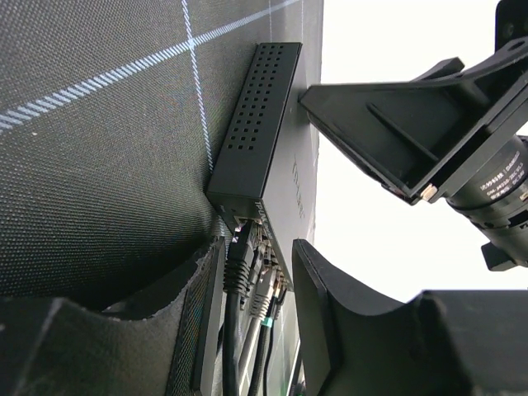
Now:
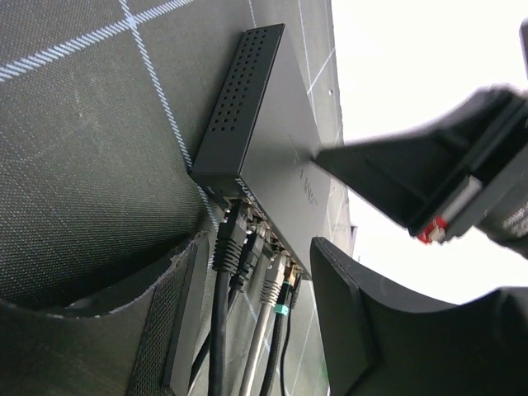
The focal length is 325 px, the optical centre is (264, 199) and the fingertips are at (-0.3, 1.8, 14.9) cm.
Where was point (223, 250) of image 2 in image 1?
[235, 271]
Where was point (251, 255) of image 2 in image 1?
[252, 273]
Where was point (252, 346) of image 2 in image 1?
[241, 361]
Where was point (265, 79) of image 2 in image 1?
[283, 100]
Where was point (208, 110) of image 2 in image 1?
[225, 124]
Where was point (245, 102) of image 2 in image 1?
[263, 122]
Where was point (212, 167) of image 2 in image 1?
[232, 188]
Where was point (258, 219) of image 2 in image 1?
[263, 238]
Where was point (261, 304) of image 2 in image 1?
[250, 318]
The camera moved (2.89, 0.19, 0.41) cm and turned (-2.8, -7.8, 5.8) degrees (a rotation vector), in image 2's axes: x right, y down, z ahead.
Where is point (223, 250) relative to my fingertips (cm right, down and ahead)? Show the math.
In image 1: (235, 271)
Lens distortion: small
Corrected for the turn = (235, 271) rotated by (2.8, 7.8, -5.8) degrees = (286, 255)
Parallax in x = 286 - 223 = 63 px
Pixels from centre = 286 - 264 = 22 px
Depth = (focal length * move right - pixels from centre * move ahead) / parallax = (325 * 2.89 - 22 * 0.41) / 63 = (939.25 - 9.02) / 63 = 930.23 / 63 = 14.8 cm
Right of the camera = (x - centre x) * depth / focal length = (223 - 264) * 14.8 / 325 = -1.9 cm
Down from the camera = (y - centre y) * depth / focal length = (250 - 199) * 14.8 / 325 = 2.3 cm
From the fingertips = (right, down, depth) - fingertips = (-1.9, 2.3, 14.8) - (-0.3, 1.8, 14.9) = (-1.6, 0.5, -0.1) cm
Between the fingers? yes
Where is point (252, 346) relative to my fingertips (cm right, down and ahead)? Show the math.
In image 1: (241, 361)
Lens distortion: small
Corrected for the turn = (241, 361) rotated by (2.8, 7.8, -5.8) degrees = (301, 341)
Parallax in x = 301 - 252 = 49 px
Pixels from centre = 301 - 264 = 37 px
Depth = (focal length * move right - pixels from centre * move ahead) / parallax = (325 * 2.89 - 37 * 0.41) / 49 = (939.25 - 15.17) / 49 = 924.08 / 49 = 18.9 cm
Right of the camera = (x - centre x) * depth / focal length = (252 - 264) * 18.9 / 325 = -0.7 cm
Down from the camera = (y - centre y) * depth / focal length = (346 - 199) * 18.9 / 325 = 8.5 cm
From the fingertips = (right, down, depth) - fingertips = (-0.7, 8.5, 18.9) - (-0.3, 1.8, 14.9) = (-0.4, 6.7, 4.0) cm
Between the fingers? no
